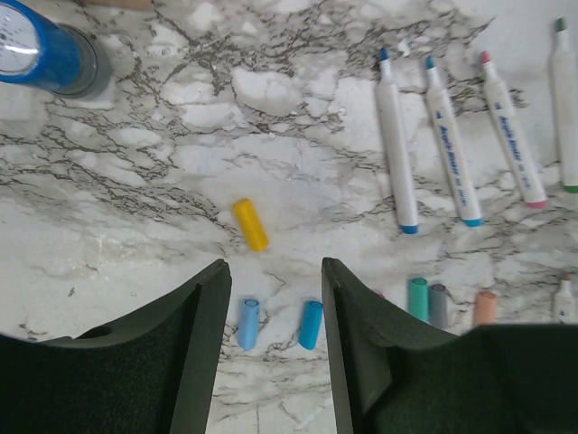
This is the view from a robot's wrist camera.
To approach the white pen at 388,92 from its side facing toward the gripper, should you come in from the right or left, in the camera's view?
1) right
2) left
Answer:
2)
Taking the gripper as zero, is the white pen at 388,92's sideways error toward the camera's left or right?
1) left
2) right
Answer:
2)
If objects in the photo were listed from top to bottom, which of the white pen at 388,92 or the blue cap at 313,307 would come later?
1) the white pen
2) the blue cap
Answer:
2)
